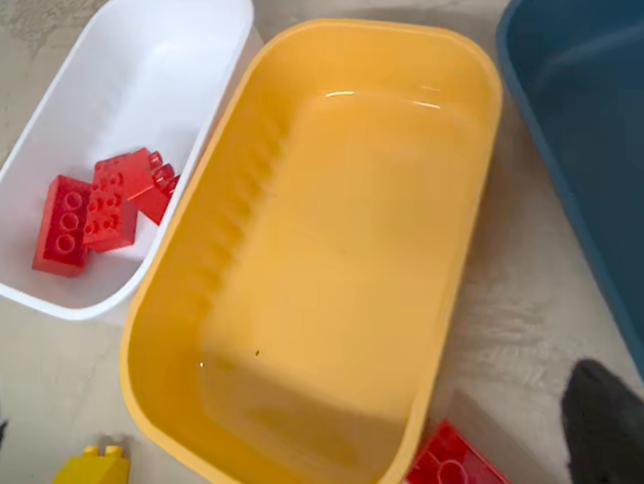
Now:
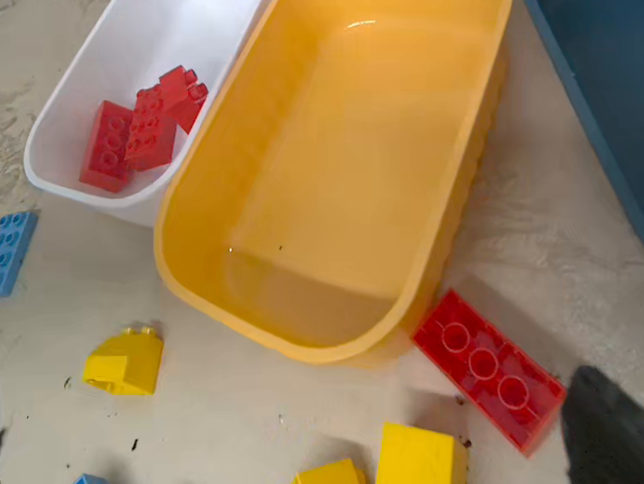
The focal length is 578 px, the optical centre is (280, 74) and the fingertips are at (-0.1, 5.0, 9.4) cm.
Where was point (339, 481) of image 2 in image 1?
out of view
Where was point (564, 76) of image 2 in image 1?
[554, 174]
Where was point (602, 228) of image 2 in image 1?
[599, 345]
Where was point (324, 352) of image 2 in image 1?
out of view
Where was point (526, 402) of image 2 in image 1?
out of view
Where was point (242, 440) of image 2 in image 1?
out of view
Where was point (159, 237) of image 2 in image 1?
[124, 361]
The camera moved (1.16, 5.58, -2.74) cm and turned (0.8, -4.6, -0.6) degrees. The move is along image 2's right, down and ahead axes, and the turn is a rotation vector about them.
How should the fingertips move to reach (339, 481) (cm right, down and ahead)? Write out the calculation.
Match in image 1: out of view, so can't triangulate
Estimated depth ≈ 26.8 cm
Right of the camera ≈ 2.7 cm
Down from the camera ≈ 17.7 cm
Offset = (right, down, depth) − fingertips = (2.7, 17.7, 26.8) − (-0.1, 5.0, 9.4) = (2.8, 12.7, 17.4) cm
If I closed now, would that point be between the fingertips? no
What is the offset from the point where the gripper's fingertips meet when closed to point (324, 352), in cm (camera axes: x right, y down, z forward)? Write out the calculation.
Match in image 1: out of view, so can't triangulate
Estimated depth ≈ 25.7 cm
Right of the camera ≈ 1.9 cm
Down from the camera ≈ 11.6 cm
Offset = (right, down, depth) − fingertips = (1.9, 11.6, 25.7) − (-0.1, 5.0, 9.4) = (2.0, 6.6, 16.3) cm
If I closed now, would that point be between the fingertips? no
